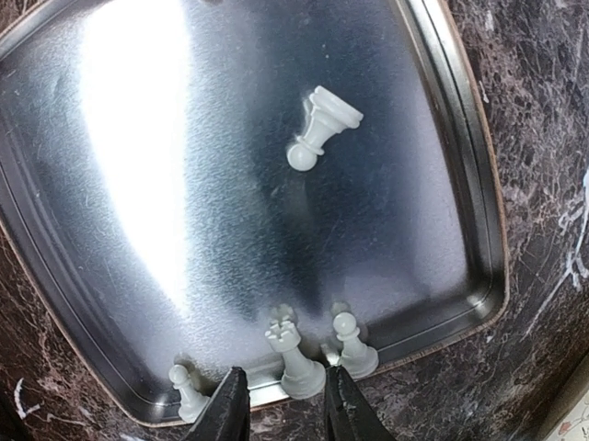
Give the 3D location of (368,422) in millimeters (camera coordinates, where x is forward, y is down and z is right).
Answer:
(62, 47, 19)

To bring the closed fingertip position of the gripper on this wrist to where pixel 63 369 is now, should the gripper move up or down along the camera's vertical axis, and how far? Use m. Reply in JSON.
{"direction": "down", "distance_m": 0.024}

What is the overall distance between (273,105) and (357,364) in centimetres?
9.4

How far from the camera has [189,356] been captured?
0.382ft

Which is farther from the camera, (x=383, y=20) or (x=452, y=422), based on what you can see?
(x=452, y=422)

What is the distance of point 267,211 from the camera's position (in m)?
0.101

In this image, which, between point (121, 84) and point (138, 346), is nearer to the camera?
point (121, 84)

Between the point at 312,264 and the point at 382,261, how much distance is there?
25 mm

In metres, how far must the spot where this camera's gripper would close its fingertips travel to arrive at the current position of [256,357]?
0.026

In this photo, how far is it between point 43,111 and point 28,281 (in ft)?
0.249

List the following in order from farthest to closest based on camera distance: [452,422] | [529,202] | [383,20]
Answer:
1. [452,422]
2. [529,202]
3. [383,20]

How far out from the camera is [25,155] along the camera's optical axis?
0.296ft

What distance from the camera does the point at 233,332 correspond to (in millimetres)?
113

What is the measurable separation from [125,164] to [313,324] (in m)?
0.087

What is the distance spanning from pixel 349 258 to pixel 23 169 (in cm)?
12.8

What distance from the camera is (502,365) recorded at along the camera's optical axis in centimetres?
13.0

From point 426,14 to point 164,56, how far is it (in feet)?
0.282

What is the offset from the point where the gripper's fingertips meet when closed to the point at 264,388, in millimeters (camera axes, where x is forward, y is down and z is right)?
(25, 17, -9)

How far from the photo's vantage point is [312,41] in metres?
0.086

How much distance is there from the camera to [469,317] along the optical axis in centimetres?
10.6

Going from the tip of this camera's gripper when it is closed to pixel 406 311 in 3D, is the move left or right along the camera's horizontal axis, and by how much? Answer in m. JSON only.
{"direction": "right", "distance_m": 0.047}

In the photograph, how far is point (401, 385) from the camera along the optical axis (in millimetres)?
128

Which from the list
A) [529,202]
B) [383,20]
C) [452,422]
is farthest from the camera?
[452,422]

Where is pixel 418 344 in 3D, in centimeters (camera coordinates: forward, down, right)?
(10.7, 4.7, 5.1)

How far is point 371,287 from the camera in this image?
0.110m

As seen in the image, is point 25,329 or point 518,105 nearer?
point 518,105

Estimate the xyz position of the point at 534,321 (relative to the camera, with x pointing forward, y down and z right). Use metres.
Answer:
(0.123, 0.052, 0.129)
